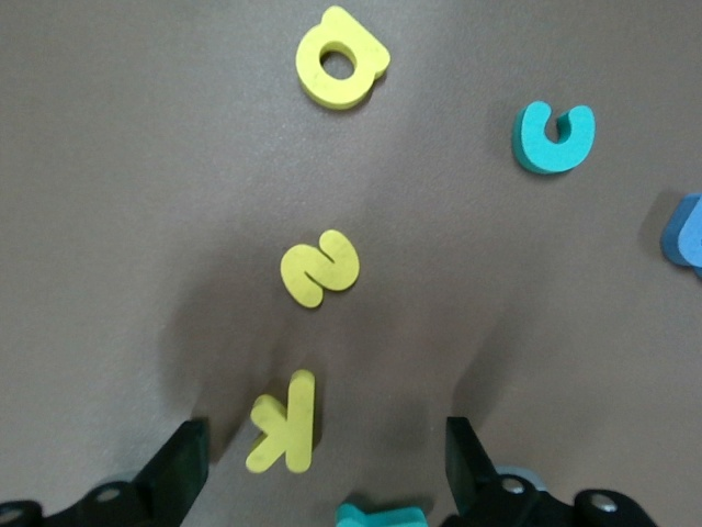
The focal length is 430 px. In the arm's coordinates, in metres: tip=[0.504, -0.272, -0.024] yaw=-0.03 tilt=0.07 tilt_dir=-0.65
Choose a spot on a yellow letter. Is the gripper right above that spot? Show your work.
Yellow letter: at (340, 33)
Where the gripper would land: (327, 429)
Offset right in the image ≈ 0.008 m
Offset up in the image ≈ 0.137 m
Image right, in the arm's axes = (cos(yaw), sin(yaw)) = (cos(-0.03), sin(-0.03)) = (1.000, -0.030)
Image up, in the arm's axes = (-sin(yaw), cos(yaw)) = (0.030, 1.000)
Move = offset right * image right + offset up * image up = 0.008 * (1.000, -0.030) + 0.137 * (0.030, 1.000) = (0.012, 0.137) m
Goal = tip + move = (0.504, -0.272) + (0.012, 0.137) = (0.516, -0.135) m
Distance to move = sqrt(0.012^2 + 0.137^2) = 0.138 m
Lined up (within 0.02 m)? 0.138 >= 0.02, so no
